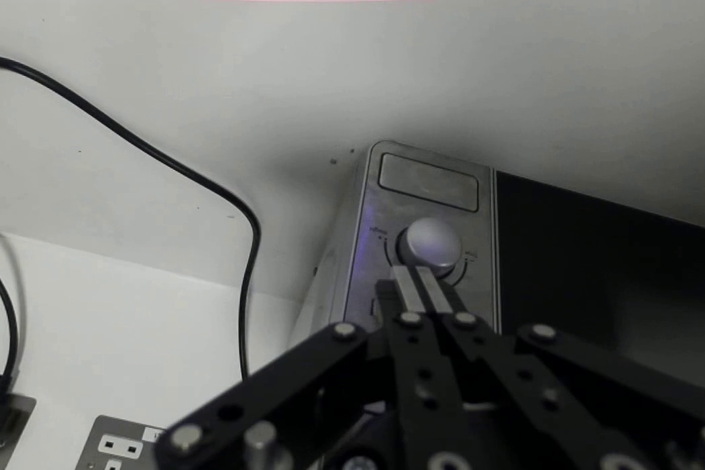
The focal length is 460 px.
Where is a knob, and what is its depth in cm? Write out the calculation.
Location: (432, 242)
Edge pixels: (404, 234), (461, 255)
Size in the image = √((461 - 404)² + (255 - 234)²) = 61 px
Real size ≈ 3.0 cm
Depth = focal length × real size / size in the image = 460 × 3.0 / 61 = 22.6 cm
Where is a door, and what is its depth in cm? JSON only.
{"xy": [569, 261], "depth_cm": 25.5}
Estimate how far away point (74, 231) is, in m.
0.487
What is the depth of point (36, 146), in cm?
36.9
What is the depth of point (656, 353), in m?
0.239
